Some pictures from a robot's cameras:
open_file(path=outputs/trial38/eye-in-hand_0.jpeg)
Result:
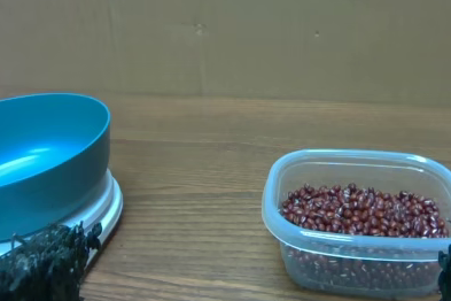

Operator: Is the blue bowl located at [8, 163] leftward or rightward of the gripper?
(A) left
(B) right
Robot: A
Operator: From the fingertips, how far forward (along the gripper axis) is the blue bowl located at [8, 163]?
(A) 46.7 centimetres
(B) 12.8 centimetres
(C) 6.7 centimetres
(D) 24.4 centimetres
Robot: D
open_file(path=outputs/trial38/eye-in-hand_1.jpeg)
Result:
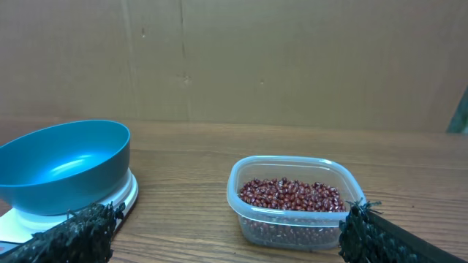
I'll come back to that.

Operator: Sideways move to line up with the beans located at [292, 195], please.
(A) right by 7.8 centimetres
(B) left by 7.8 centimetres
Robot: A
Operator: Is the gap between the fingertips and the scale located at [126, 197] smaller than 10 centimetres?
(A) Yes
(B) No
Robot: B
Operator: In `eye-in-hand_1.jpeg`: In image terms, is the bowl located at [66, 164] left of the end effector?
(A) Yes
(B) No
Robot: A
